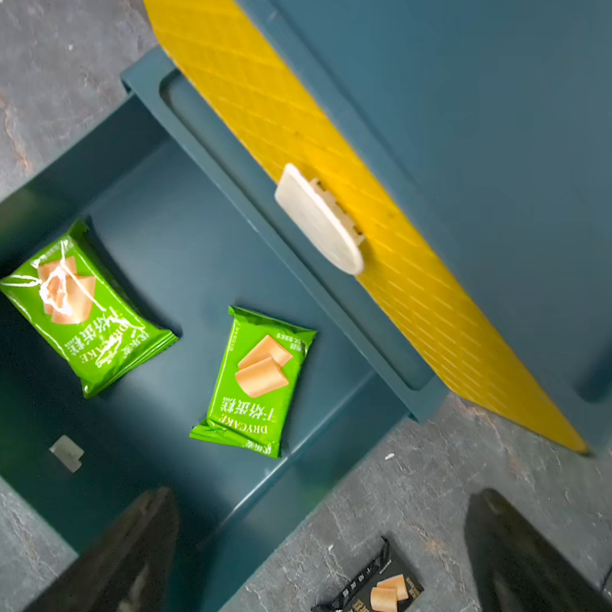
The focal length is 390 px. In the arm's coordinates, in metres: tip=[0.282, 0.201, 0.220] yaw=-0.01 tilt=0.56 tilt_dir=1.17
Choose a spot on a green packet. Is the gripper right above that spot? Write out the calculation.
Green packet: at (61, 292)
Where the gripper would land: (270, 396)
Gap right in the picture ≈ -0.108 m
Gap up in the picture ≈ 0.053 m
Picture right, in the arm's axes = (cos(yaw), sin(yaw)) = (cos(-0.01), sin(-0.01)) = (1.000, -0.010)
Picture up, in the arm's axes = (-sin(yaw), cos(yaw)) = (0.010, 1.000)
Move = gap right × picture right + gap up × picture up = -0.108 × (1.000, -0.010) + 0.053 × (0.010, 1.000) = (-0.107, 0.054) m
Target = tip + move = (0.282, 0.201) + (-0.107, 0.054) = (0.175, 0.255) m
Distance to move = √((-0.107)² + 0.054²) = 0.120 m
Lined up (within 0.02 m)? 0.120 ≥ 0.02, so no
